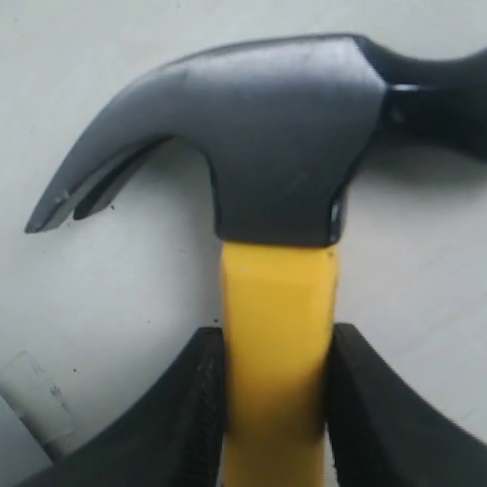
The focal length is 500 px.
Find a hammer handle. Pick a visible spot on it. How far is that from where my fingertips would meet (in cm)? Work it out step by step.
Where the fingertips would meet: at (276, 364), depth ≈ 12.0 cm
Hammer handle: at (277, 288), depth ≈ 9.4 cm
Ahead = object depth − fingertip depth = 9.4 − 12.0 = -2.6 cm
Right of the fingertips ≈ 0.0 cm
Down from the fingertips ≈ -2.2 cm
Total distance = √(ahead² + right² + down²) = √((-2.6)² + 0.0² + (-2.2)²) = 3.4 cm
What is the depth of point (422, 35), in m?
0.102
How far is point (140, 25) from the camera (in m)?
0.119
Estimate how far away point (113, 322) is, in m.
0.145
